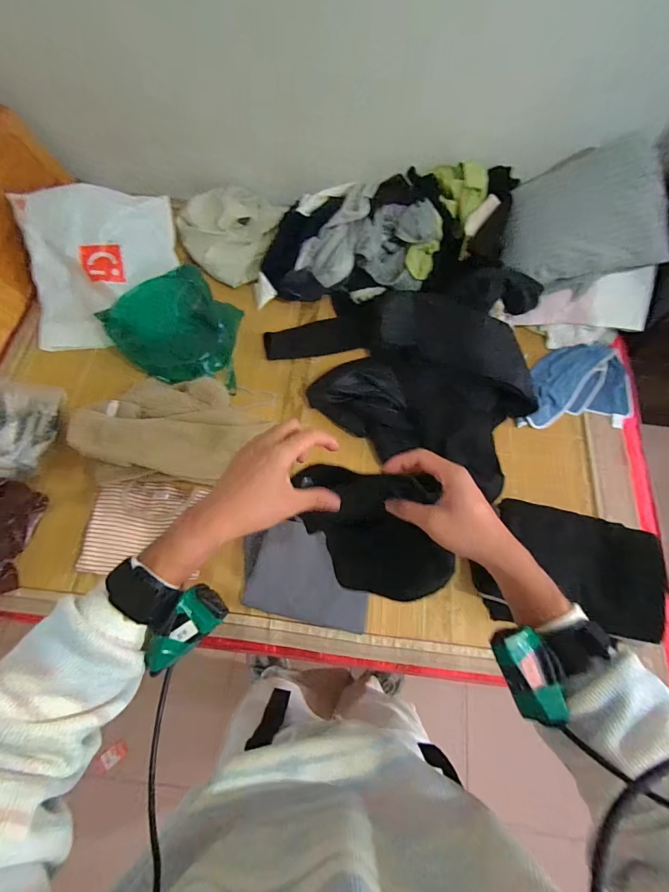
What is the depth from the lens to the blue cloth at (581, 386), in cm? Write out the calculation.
Edge pixels: (532, 384), (630, 384)
Actual span across the line of sight ≈ 30.6 cm
Apparent span = 630 - 532 = 98 px
Focal length ≈ 390 px
Distance = focal length × actual span / apparent span = 390 × 30.6 / 98 = 121.8 cm
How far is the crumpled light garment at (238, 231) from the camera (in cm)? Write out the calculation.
Edge pixels: (178, 212), (266, 250)
Actual span across the line of sight ≈ 33.2 cm
Apparent span = √((266 - 178)² + (250 - 212)²) = 96 px
Distance = focal length × actual span / apparent span = 390 × 33.2 / 96 = 134.9 cm
